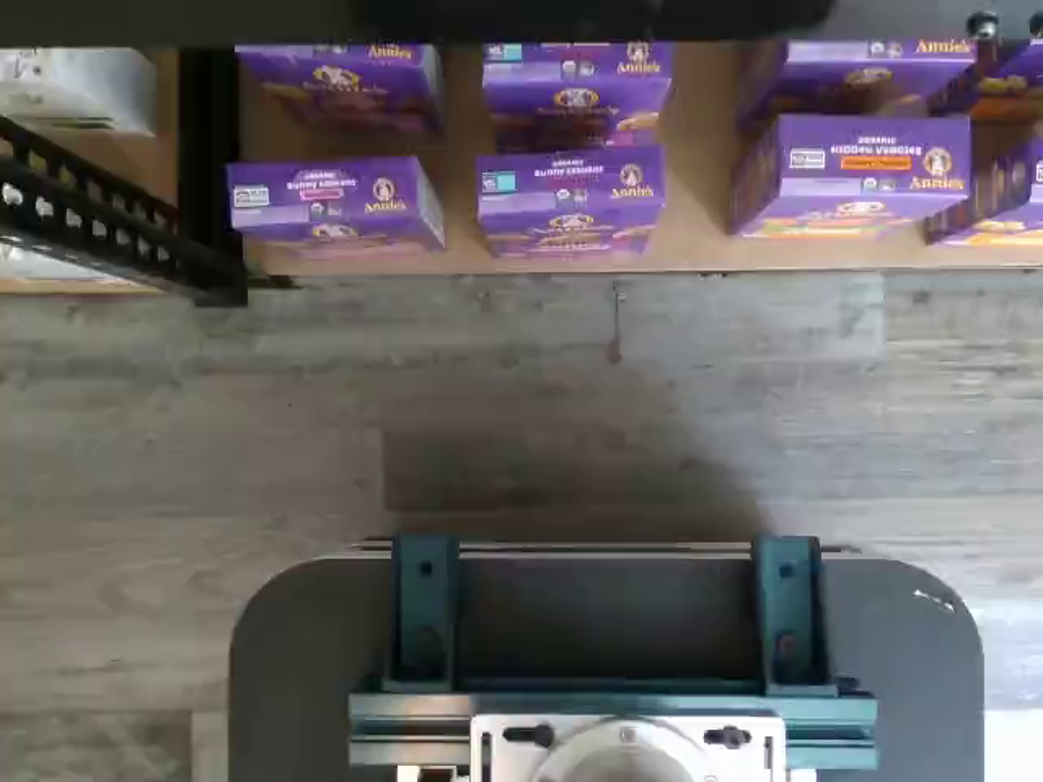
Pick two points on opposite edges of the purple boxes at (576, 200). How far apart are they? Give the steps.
Physical span: about 13.9 cm
Opposite edges: (475, 204), (664, 197)
Apparent span = sqrt((664 - 475)^2 + (204 - 197)^2) = 189 px
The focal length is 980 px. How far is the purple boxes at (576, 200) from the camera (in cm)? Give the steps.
Distance from the camera = focal length * physical span / apparent span = 980 * 13.9 / 189 = 72.1 cm
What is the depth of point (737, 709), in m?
0.59
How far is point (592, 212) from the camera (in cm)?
73.2
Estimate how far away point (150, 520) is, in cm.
101.3
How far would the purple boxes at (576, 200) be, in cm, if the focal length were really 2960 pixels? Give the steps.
Distance from the camera = focal length * physical span / apparent span = 2960 * 13.9 / 189 = 217.7 cm
